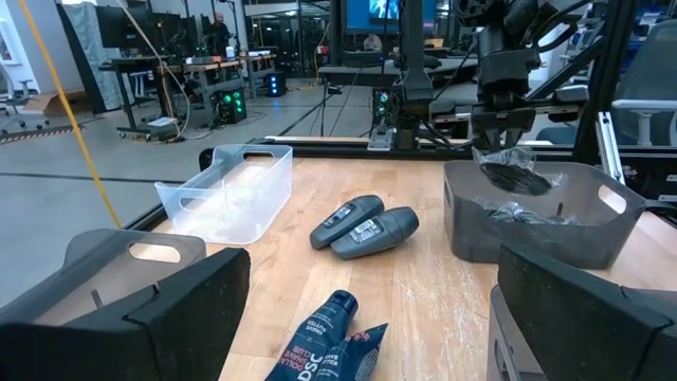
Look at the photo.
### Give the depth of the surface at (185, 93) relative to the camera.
11.5 feet.

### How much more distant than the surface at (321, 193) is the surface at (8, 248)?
4.4 feet.

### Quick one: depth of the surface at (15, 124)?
13.7 feet.

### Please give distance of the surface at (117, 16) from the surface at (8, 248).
8.2 feet.

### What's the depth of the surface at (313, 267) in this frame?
1.3 feet.

